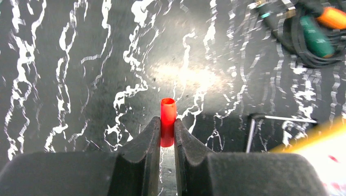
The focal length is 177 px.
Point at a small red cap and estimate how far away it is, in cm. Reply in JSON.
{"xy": [168, 107], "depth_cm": 13.0}
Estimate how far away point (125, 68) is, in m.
0.289
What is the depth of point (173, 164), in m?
0.310
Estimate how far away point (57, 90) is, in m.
0.276
